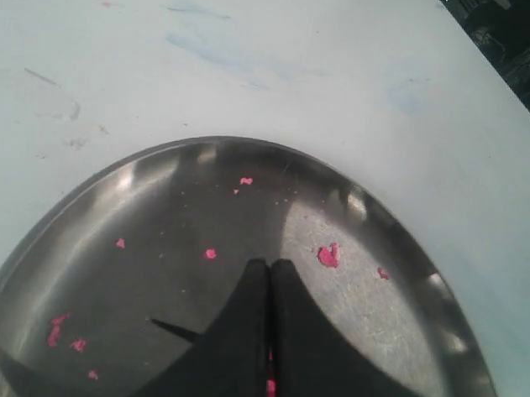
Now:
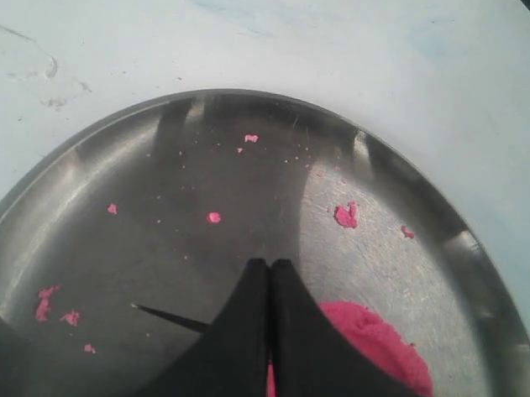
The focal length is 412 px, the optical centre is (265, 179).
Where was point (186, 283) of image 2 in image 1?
[183, 314]
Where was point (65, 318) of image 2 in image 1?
[73, 345]
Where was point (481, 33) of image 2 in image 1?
[454, 90]
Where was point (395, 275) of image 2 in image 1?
[371, 314]
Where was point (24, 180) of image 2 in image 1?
[48, 214]
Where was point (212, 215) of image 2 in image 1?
[208, 251]
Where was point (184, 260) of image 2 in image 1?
[183, 292]
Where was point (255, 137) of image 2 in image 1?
[250, 180]
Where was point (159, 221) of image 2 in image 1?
[161, 255]
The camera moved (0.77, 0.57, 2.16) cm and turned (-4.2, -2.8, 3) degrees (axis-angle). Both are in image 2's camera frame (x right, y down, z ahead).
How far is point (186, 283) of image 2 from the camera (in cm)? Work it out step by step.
In image 1: (183, 314)
Lens distortion: small
Without the rotation = (183, 314) rotated by (4.2, 2.8, -3) degrees = (211, 284)
Disparity in x = 211 - 186 = 25 px
Pixels from centre = 211 - 265 = -54 px
Depth = (focal length * move right - pixels from centre * move ahead) / disparity = (412 * 0.77 - (-54) * 2.16) / 25 = (317.24 - (-116.64)) / 25 = 433.88 / 25 = 17.4 cm
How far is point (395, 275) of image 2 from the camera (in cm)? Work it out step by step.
In image 1: (371, 314)
Lens distortion: small
Without the rotation = (371, 314) rotated by (4.2, 2.8, -3) degrees = (396, 277)
Disparity in y = 277 - 275 = 2 px, too small to triangulate
Estimated depth: about 21.7 cm
